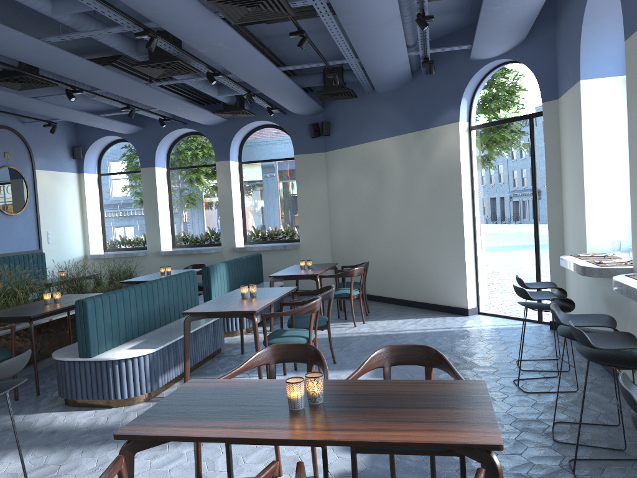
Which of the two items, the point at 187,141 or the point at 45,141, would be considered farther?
the point at 187,141

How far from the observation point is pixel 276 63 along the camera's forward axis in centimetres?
825

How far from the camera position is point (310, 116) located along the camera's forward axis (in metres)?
10.3

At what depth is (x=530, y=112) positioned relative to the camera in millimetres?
6837

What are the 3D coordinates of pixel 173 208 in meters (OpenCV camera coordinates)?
(-3.03, -0.63, 11.57)

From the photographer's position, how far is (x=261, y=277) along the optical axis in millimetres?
9256

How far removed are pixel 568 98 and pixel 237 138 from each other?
6.62 m

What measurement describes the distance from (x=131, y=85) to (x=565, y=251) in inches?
231

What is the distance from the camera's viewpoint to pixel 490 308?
7.60 metres

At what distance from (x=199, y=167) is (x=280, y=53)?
4.06m

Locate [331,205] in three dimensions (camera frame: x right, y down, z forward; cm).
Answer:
(25, -63, 1027)

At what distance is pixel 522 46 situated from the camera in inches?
261

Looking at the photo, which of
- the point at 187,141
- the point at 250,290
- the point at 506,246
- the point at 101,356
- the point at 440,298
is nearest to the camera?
the point at 101,356

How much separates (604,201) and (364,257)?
4702mm

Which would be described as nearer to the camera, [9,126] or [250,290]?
[250,290]

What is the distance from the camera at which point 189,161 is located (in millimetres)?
11434

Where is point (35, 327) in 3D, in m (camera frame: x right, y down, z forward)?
(-3.35, 1.05, 6.52)

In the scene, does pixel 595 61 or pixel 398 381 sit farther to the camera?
pixel 595 61

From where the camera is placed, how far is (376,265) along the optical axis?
9.30 m

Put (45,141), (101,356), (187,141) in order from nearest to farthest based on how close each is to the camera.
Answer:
(101,356) < (45,141) < (187,141)

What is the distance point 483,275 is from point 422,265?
39.2 inches

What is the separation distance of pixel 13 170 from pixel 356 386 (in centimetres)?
917

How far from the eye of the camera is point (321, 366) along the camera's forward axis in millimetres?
3069
